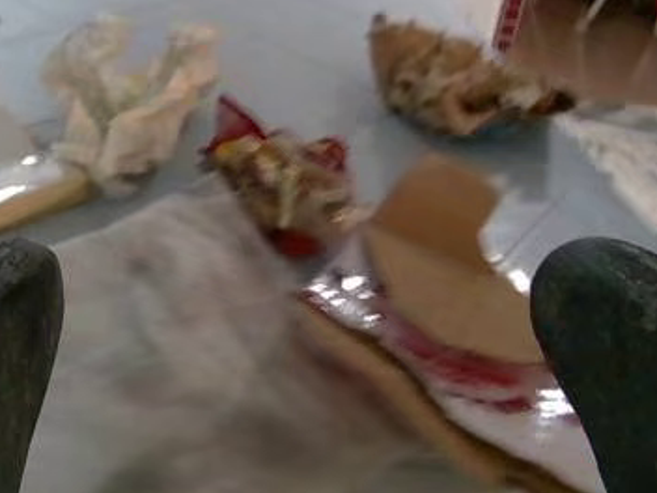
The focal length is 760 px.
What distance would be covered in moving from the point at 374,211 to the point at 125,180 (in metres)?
0.11

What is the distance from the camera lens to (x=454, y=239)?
306 mm

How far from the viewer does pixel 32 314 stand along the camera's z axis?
3.31 inches

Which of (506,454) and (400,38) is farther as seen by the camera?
(400,38)

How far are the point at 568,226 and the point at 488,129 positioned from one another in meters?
0.10

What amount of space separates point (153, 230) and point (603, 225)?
212 millimetres

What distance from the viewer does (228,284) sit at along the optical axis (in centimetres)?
25.7

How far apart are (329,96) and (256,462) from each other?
0.991ft

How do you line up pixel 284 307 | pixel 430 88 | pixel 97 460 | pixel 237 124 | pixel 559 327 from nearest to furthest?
pixel 559 327 < pixel 97 460 < pixel 284 307 < pixel 237 124 < pixel 430 88

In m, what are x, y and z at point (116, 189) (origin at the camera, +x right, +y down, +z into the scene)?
(-0.091, -0.024, 0.317)

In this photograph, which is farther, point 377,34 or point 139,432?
point 377,34

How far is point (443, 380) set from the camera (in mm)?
222

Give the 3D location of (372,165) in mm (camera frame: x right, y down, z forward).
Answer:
(21, -41, 390)

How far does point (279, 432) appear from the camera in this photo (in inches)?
8.27

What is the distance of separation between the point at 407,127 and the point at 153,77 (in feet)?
0.50

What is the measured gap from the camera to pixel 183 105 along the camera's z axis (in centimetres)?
34.1

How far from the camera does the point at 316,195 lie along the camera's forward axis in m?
0.30

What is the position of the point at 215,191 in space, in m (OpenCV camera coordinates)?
(-0.046, -0.022, 0.300)

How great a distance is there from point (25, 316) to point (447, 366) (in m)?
0.17

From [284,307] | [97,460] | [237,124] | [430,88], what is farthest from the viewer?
[430,88]

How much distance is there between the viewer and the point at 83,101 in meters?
0.34

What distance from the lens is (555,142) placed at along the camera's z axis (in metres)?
0.44

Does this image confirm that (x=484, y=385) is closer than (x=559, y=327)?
No
